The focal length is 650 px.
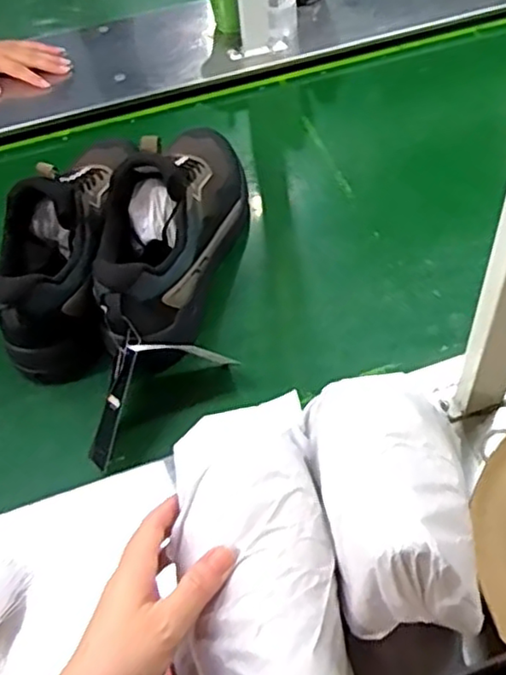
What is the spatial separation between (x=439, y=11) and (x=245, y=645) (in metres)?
0.97

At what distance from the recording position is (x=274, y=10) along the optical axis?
0.92m

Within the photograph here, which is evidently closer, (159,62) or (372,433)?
(372,433)

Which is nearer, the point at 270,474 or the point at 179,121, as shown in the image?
the point at 270,474

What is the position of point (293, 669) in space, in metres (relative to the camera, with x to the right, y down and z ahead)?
(0.022, 0.175, 0.369)

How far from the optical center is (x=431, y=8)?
1.00 meters

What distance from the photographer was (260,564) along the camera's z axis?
1.370 feet

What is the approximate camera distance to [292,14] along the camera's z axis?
3.112 ft

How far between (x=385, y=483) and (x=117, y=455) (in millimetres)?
294

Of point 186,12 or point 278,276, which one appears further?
point 186,12

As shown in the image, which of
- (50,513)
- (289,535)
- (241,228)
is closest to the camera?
(289,535)

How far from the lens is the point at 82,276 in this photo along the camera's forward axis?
0.65 metres

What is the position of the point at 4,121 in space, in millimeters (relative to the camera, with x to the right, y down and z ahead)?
(-361, -315, 934)

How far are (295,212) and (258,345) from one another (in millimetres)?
198

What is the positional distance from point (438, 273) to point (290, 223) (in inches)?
7.38

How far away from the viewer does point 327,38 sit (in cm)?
96.9

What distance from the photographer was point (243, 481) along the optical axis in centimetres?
44.4

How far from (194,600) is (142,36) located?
0.87 meters

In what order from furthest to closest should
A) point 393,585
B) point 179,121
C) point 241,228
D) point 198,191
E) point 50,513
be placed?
1. point 179,121
2. point 241,228
3. point 198,191
4. point 50,513
5. point 393,585

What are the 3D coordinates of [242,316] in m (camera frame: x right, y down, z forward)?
(-0.011, -0.025, 0.710)

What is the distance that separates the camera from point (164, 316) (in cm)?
65.3

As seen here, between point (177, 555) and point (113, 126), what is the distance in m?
0.68

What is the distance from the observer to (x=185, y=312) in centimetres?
67.7
